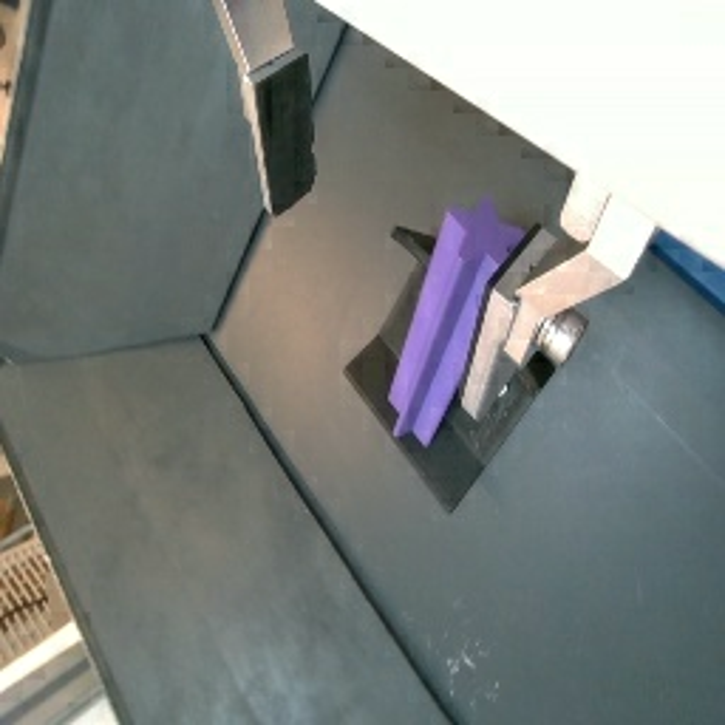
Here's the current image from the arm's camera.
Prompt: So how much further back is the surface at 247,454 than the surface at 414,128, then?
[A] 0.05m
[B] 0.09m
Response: [B]

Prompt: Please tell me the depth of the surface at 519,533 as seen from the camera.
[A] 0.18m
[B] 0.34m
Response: [B]

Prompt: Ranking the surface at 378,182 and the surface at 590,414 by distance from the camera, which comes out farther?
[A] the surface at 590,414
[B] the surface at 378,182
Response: [B]

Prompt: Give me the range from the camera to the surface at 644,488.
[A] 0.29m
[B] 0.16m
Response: [A]

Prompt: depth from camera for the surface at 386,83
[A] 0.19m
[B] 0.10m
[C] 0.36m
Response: [C]

